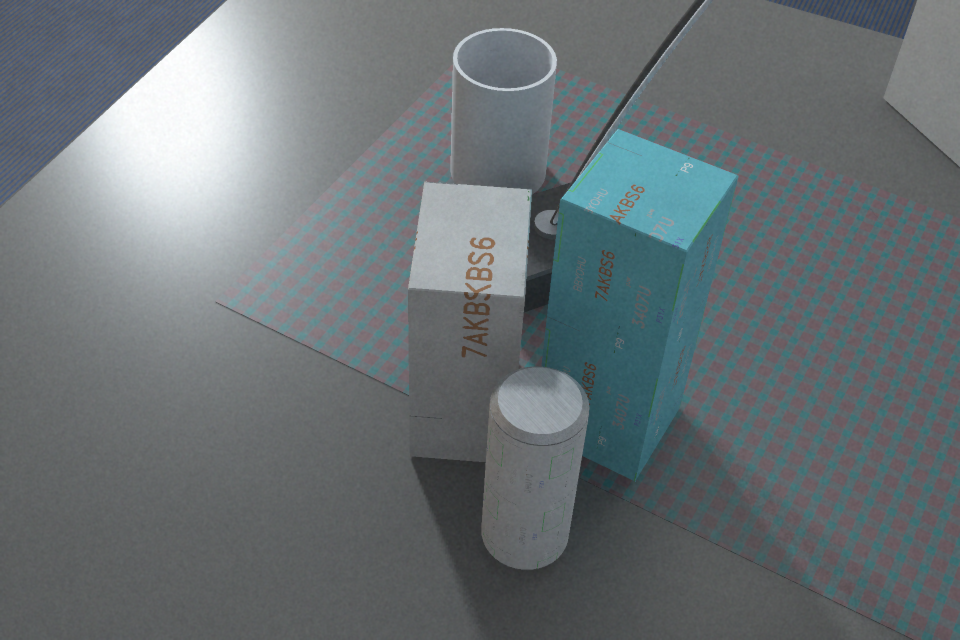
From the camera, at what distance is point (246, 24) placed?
3.603 ft

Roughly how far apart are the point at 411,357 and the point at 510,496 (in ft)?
0.330

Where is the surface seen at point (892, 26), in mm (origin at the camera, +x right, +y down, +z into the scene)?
(853, -607, 2559)

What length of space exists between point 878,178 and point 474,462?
1.411 feet

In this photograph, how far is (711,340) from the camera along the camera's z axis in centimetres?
86.7

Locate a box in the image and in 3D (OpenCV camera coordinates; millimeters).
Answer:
(464, 313), at (-9, -4, 687)

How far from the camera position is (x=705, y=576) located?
2.434 feet

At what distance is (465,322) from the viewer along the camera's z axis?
27.25 inches

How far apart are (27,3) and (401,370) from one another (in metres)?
1.993

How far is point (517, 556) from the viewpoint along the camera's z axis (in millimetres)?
725

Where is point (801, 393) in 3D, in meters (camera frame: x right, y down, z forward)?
(0.218, 0.050, 0.838)

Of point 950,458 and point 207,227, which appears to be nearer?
point 950,458

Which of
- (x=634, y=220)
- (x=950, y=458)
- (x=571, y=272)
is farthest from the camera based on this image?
(x=950, y=458)

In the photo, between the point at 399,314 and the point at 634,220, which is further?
the point at 399,314

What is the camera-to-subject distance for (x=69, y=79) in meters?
2.346

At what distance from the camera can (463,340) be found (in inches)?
27.70

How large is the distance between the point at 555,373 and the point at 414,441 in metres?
0.145

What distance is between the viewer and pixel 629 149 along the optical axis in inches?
26.90
